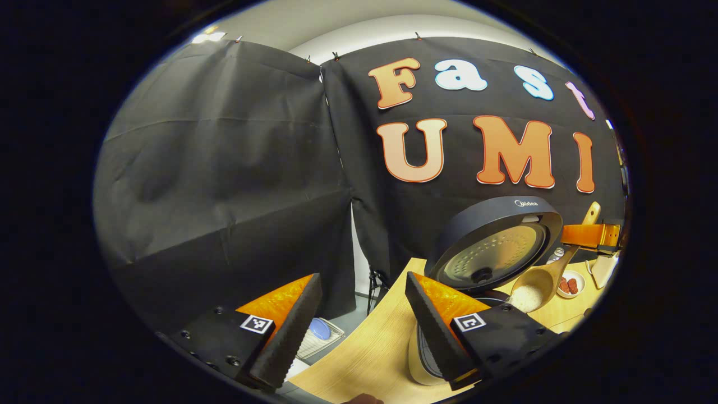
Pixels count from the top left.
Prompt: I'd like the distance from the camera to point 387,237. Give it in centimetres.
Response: 105.1 centimetres from the camera.

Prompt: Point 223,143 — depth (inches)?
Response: Approximately 16.7 inches.

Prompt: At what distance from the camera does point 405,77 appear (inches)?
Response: It's 25.5 inches away.

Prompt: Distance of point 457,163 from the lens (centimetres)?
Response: 64.5 centimetres or so.

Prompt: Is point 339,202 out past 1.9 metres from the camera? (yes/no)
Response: No.

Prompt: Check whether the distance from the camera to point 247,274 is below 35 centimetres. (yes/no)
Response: No.

